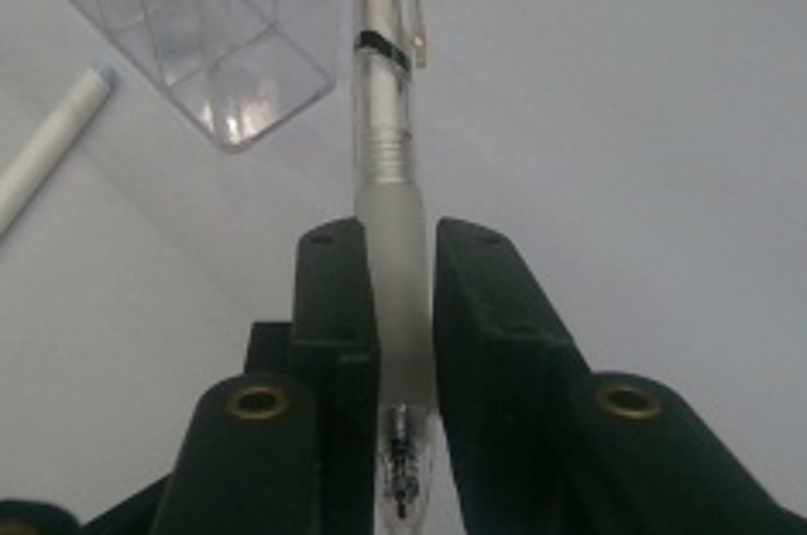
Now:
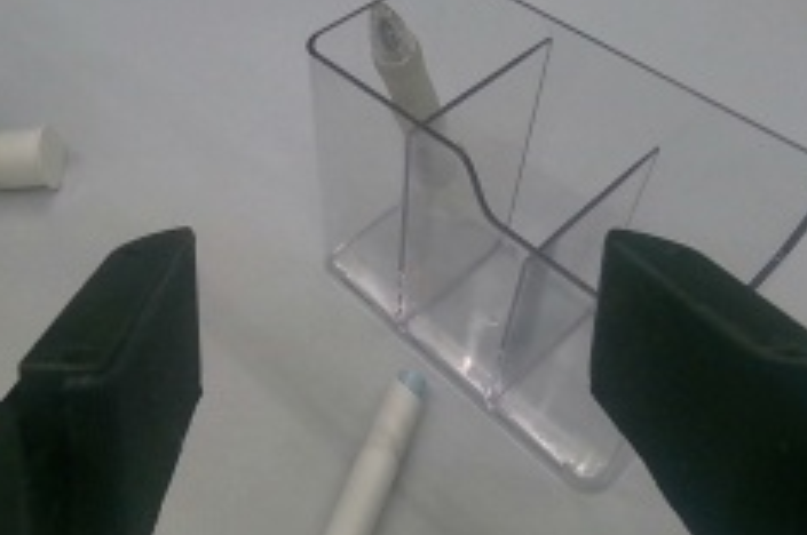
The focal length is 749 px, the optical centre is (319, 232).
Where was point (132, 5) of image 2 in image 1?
out of view
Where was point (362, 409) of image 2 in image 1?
[65, 93]
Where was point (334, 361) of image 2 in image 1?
[51, 59]
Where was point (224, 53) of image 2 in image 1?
out of view
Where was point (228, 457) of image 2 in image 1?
out of view
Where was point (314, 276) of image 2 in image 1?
out of view
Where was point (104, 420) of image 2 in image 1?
on the gripper
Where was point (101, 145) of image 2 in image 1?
out of view
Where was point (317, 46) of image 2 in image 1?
out of view
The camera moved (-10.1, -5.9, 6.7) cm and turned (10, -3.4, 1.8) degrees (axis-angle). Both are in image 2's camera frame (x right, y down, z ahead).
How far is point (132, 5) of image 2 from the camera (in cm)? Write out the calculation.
Same point in image 1: out of view, so can't triangulate
Estimated depth ≈ 40.6 cm
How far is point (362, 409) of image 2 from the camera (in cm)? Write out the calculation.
Same point in image 1: (65, 93)
Lens distortion: small
With the camera's turn undone = (65, 93) rotated by (-10, 3.4, -1.8) degrees = (115, 234)
Parallax in x = 115 − 362 = -247 px
Pixels from centre = 115 − 319 = -204 px
Depth = (focal length × move right − pixels from centre × move ahead) / parallax = (749 × (-10.1) − (-204) × 6.7) / (-247) = (-7564.9 − (-1366.8)) / (-247) = -6198.1 / (-247) = 25.1 cm
